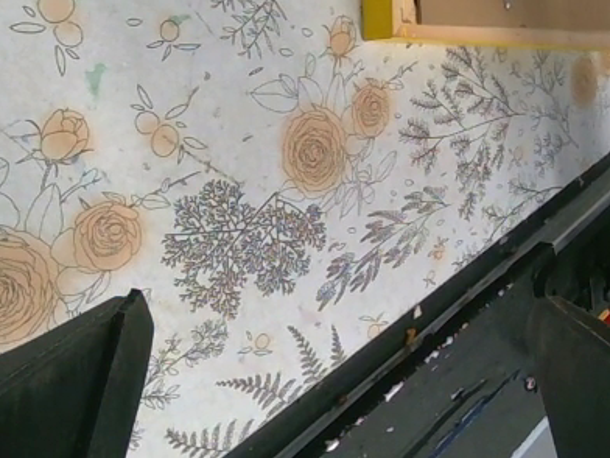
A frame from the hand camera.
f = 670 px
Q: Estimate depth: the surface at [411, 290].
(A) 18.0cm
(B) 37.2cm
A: (B) 37.2cm
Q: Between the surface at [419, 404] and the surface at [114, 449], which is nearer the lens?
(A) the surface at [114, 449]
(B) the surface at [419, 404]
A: (A) the surface at [114, 449]
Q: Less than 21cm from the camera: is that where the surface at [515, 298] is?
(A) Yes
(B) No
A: (B) No
